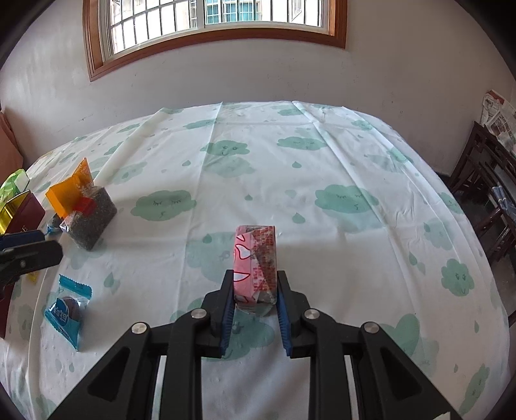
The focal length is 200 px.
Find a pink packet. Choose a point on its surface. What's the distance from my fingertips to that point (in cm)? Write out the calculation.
Where the fingertips would meet: pixel (255, 278), depth ≈ 12.9 cm
Pink packet: pixel (255, 242), depth ≈ 11.2 cm
Ahead = object depth − fingertip depth = 11.2 − 12.9 = -1.7 cm
Right of the fingertips ≈ 0.0 cm
Down from the fingertips ≈ -2.6 cm
Total distance = √(ahead² + right² + down²) = √((-1.7)² + 0.0² + (-2.6)²) = 3.1 cm
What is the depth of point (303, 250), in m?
0.147
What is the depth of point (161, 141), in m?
0.285
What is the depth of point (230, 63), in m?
0.781
